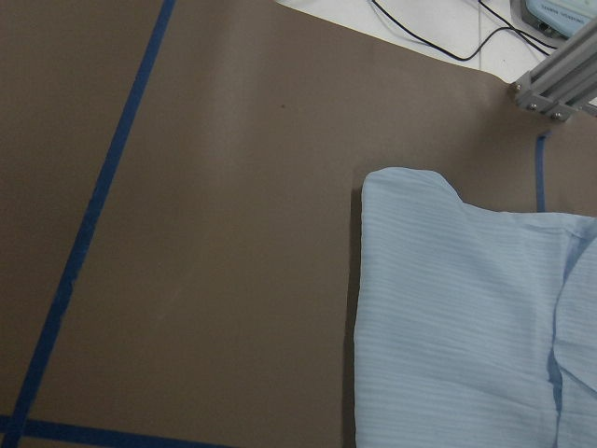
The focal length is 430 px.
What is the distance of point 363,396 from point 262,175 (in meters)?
0.190

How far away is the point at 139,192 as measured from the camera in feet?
1.073

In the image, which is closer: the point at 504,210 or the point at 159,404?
the point at 159,404

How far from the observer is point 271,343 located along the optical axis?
1.040 feet

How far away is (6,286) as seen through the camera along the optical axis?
0.281 m

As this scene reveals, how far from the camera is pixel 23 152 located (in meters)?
0.311

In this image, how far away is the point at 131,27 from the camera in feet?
1.219

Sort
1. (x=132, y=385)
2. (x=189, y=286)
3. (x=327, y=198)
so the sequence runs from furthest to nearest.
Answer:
(x=327, y=198) > (x=189, y=286) > (x=132, y=385)

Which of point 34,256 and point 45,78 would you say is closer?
point 34,256

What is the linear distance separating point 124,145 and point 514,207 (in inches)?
14.26

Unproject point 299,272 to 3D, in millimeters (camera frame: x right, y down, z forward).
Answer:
(1, 36, 342)

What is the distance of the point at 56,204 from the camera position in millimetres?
307

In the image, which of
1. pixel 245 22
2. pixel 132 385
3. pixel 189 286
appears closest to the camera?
pixel 132 385

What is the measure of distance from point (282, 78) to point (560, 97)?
293 mm

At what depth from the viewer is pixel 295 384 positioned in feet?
1.024

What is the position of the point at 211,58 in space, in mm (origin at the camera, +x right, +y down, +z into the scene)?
(-78, -149, 385)

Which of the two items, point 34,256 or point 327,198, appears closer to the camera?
point 34,256

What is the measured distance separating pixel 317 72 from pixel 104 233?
242mm

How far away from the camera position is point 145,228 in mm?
320

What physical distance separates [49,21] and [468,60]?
538 mm

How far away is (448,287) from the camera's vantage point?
1.227 feet

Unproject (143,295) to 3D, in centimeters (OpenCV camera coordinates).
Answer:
(-10.9, 4.8, 30.4)

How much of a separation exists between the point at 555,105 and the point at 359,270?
0.298 m
